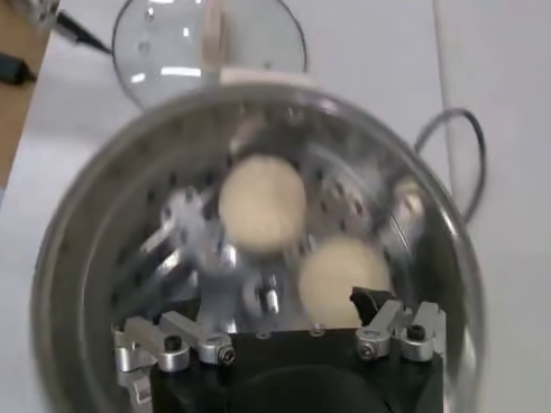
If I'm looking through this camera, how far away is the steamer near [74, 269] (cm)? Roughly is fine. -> 26 centimeters
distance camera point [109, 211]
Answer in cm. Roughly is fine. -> 29 centimeters
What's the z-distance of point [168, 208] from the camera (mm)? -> 315 millimeters
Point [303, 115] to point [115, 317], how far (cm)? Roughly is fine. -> 22 centimeters
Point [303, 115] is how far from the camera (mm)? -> 310 millimeters
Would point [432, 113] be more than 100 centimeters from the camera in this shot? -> No
